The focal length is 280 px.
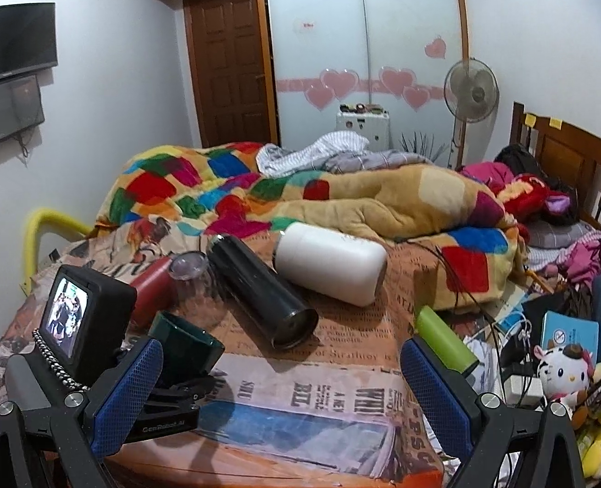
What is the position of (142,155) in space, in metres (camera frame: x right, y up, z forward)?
(-0.635, 0.372, 0.990)

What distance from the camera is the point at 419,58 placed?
1.64 metres

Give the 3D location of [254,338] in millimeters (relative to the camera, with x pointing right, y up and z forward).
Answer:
(-55, -115, 329)

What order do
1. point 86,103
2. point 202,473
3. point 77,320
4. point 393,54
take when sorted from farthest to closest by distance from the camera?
point 393,54 > point 86,103 > point 202,473 > point 77,320

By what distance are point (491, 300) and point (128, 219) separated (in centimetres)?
97.5

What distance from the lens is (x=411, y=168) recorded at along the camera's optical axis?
0.68m

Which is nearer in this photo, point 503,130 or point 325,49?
point 503,130

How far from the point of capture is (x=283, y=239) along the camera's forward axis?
0.36 meters

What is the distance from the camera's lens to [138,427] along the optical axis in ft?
0.40

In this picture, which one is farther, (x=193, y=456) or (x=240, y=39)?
(x=240, y=39)

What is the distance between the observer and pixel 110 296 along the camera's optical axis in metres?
0.14

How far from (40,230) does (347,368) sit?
1543 millimetres

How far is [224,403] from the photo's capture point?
258 millimetres

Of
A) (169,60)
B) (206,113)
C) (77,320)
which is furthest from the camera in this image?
(206,113)

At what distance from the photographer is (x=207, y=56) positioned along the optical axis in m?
2.28

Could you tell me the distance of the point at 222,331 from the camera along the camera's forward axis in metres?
0.34

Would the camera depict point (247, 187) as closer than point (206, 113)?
Yes

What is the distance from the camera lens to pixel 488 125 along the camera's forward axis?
151.3cm

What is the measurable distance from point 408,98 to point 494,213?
1.60 metres

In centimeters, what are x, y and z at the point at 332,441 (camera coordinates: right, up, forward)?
(3.5, -18.6, 22.1)

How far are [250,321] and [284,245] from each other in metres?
0.11

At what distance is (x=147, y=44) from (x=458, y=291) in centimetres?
268.1

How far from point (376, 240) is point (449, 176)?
0.873 ft
